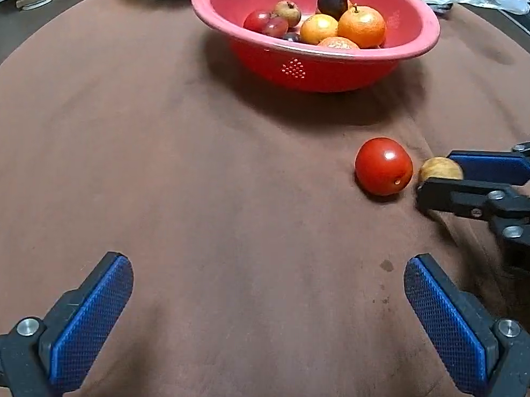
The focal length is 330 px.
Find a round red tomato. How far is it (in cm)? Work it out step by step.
Pixel: (383, 165)
Opposite edges: (365, 142), (399, 191)
Apparent size = sqrt((399 - 365)^2 + (191 - 142)^2) = 60 px
True size: about 3.5 cm
Depth = focal length * true size / apparent size = 330 * 3.5 / 60 = 19.2 cm
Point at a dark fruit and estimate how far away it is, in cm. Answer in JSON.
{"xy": [332, 1], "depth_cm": 27.7}
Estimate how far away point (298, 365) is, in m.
0.133
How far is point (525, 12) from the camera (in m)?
0.285
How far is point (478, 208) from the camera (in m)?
0.150
